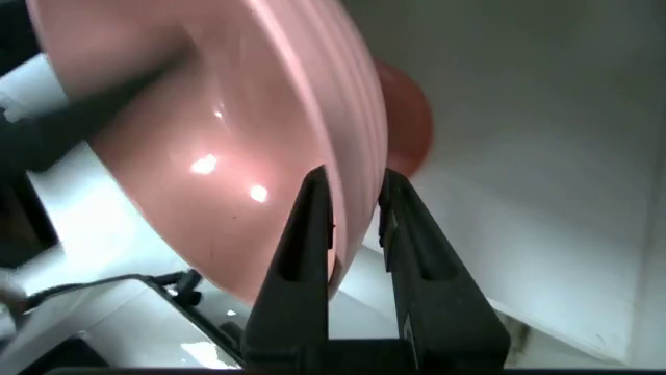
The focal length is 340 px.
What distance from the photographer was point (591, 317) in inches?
8.95

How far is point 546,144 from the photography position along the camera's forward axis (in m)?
0.286

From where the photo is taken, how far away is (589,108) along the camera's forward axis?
29.6cm

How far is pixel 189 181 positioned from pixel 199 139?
0.079ft

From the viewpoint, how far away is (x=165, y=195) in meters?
0.189

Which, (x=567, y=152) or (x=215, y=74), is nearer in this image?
(x=215, y=74)

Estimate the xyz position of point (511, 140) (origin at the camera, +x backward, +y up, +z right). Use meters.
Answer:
(-0.293, 0.043, 0.151)

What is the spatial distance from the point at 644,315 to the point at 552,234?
0.069m

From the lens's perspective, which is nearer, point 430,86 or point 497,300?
point 497,300

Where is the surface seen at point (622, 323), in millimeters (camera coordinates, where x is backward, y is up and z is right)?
(-224, -86, 186)

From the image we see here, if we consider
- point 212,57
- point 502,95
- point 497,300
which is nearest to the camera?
point 212,57

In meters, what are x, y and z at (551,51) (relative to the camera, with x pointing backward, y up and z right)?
(-0.329, 0.133, 0.208)

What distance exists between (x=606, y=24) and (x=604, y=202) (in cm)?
19.7

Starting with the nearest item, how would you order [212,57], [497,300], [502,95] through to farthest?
[212,57] < [497,300] < [502,95]

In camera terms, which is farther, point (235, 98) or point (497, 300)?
point (497, 300)

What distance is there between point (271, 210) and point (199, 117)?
64mm

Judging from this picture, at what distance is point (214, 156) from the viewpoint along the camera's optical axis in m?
0.189

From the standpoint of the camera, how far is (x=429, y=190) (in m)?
0.284

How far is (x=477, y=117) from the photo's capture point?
0.308 m

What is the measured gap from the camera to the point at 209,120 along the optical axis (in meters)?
0.185

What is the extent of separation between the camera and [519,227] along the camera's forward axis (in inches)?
10.21

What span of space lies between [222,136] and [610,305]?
269 mm

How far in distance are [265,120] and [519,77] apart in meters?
0.264
